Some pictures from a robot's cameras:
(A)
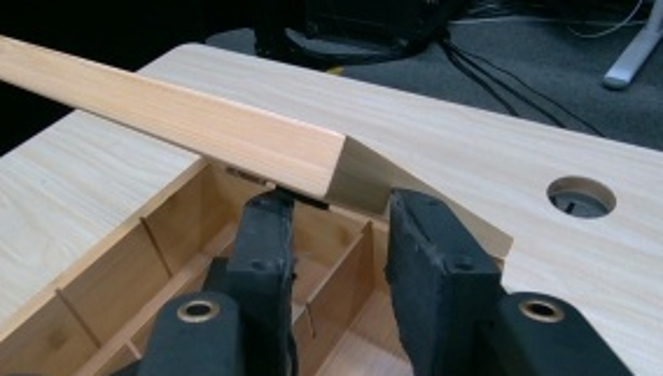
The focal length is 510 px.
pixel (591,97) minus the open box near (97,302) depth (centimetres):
118.5
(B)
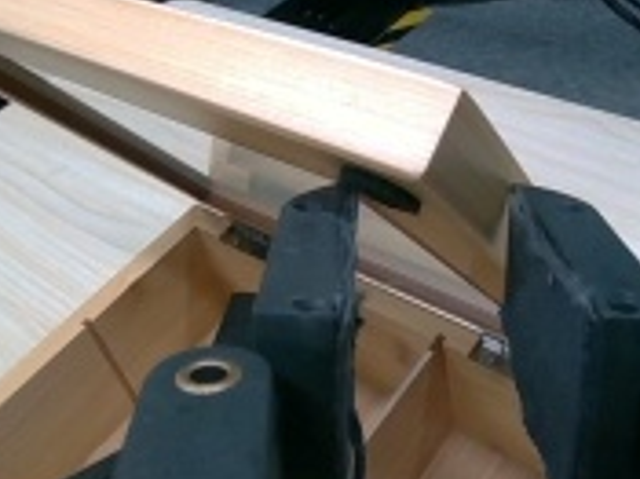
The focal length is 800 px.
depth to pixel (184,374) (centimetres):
7.1
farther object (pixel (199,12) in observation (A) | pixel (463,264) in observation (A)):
pixel (199,12) in observation (A)
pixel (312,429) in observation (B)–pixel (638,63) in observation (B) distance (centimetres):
155.6
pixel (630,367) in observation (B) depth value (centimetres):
7.2
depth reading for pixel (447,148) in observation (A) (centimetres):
47.9
